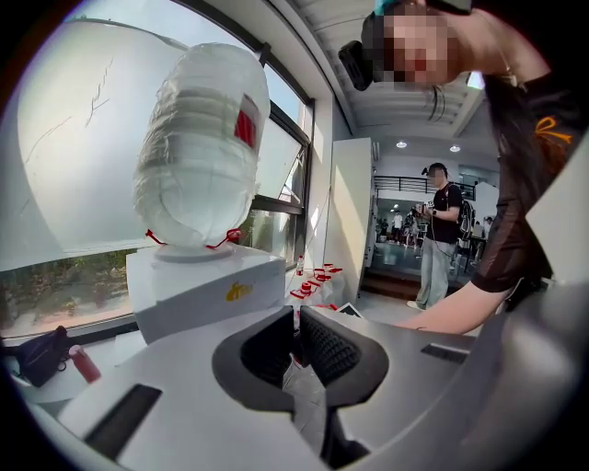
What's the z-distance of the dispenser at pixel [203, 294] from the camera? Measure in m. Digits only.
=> 0.15
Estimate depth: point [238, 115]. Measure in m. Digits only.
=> 0.19
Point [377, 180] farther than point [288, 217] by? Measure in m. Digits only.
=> 4.03
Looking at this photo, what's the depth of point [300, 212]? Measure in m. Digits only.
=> 1.53
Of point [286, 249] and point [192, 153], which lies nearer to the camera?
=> point [192, 153]
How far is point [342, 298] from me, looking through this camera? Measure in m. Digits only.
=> 1.38
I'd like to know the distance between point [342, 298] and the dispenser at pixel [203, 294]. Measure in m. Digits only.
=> 1.49
